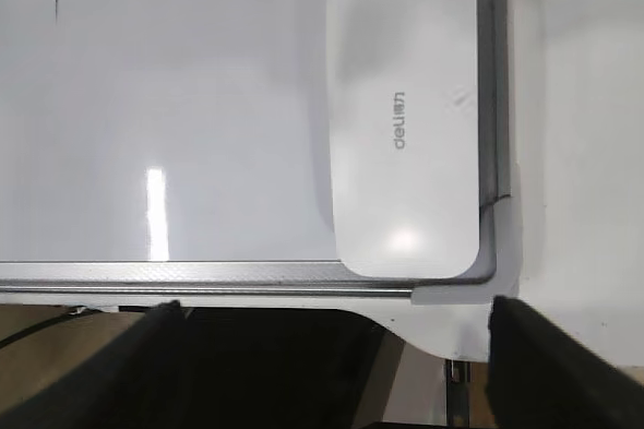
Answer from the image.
**Question:** If the centre marker had to be moved to sit on the large white dry-erase blackboard @ x=186, y=111, should the marker go left or right?
Options: left | right
**Answer:** left

**Question:** If we cropped this photo down to only its right half, would the part of the large white dry-erase blackboard @ x=186, y=111 still be in it?
Options: yes | no
**Answer:** no

